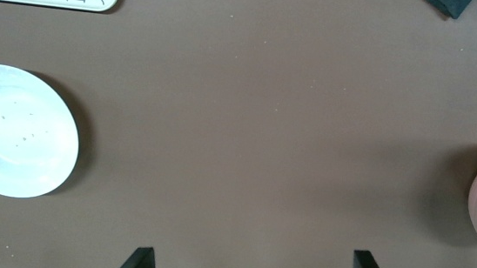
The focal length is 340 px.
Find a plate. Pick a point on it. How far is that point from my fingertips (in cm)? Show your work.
Where the fingertips would meet: at (256, 258), depth ≈ 16.4 cm
Plate: at (29, 134), depth ≈ 57.4 cm
Ahead = object depth - fingertip depth = 57.4 - 16.4 = 41.0 cm
Right of the fingertips ≈ -41.9 cm
Down from the fingertips ≈ -6.1 cm
Distance = sqrt(ahead^2 + right^2 + down^2) = sqrt(41.0^2 + (-41.9)^2 + (-6.1)^2) = 58.9 cm
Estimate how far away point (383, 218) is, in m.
0.616
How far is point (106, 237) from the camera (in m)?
0.630
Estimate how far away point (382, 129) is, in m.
0.573
